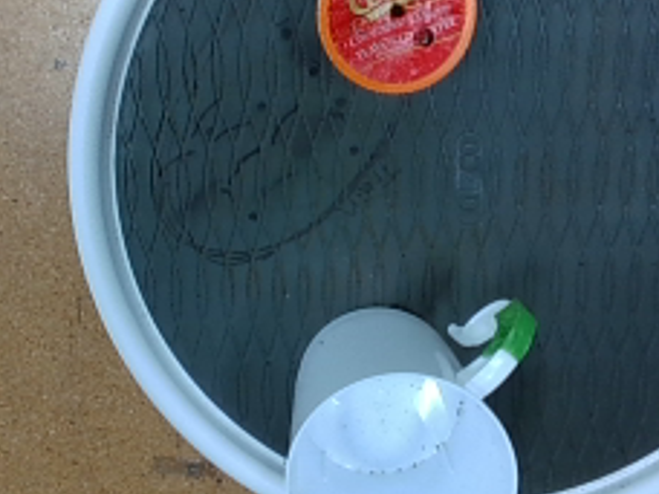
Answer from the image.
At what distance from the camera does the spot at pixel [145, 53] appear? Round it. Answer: 32 cm.
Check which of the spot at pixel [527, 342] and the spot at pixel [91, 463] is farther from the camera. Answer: The spot at pixel [91, 463].
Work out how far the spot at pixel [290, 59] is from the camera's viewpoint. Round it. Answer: 32 cm.
